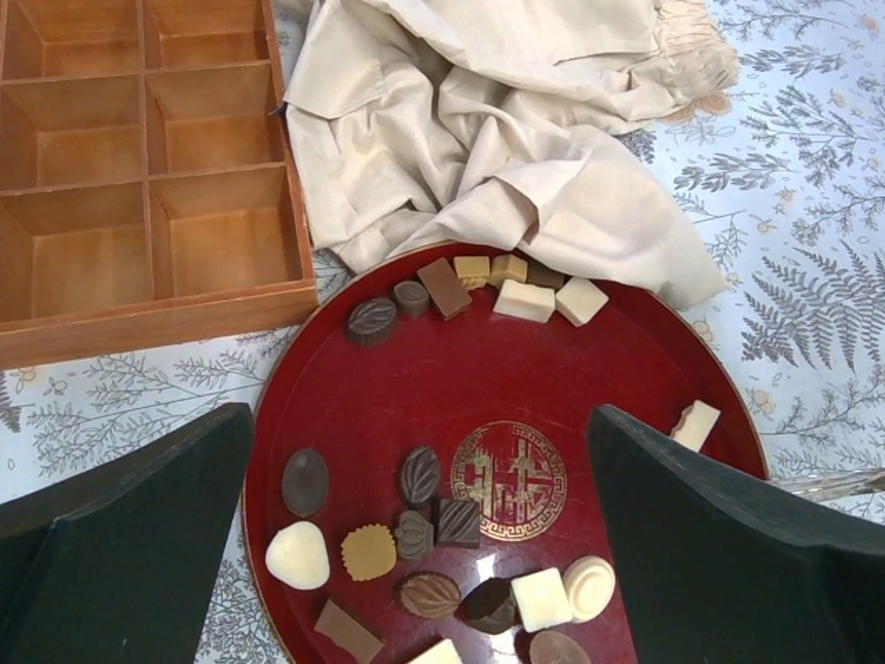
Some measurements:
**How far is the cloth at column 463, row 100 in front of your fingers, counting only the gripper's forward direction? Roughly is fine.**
30 centimeters

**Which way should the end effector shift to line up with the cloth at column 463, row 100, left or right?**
right

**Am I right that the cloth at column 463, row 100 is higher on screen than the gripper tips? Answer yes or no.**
yes

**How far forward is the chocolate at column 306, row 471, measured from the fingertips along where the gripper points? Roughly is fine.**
7 centimeters

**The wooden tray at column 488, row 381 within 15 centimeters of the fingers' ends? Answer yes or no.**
no

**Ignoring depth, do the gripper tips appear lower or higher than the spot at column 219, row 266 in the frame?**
lower

